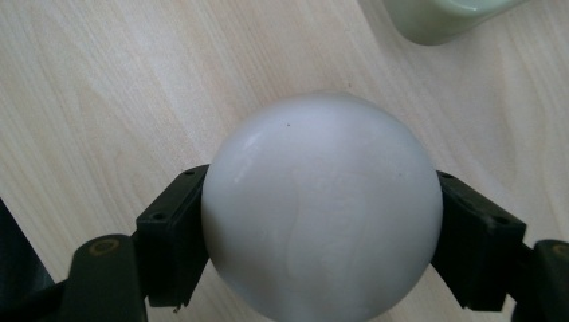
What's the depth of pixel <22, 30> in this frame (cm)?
14.2
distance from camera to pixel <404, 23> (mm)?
130
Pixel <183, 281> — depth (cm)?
7.1
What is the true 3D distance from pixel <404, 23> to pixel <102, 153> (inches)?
6.3
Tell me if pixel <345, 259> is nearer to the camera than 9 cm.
Yes.
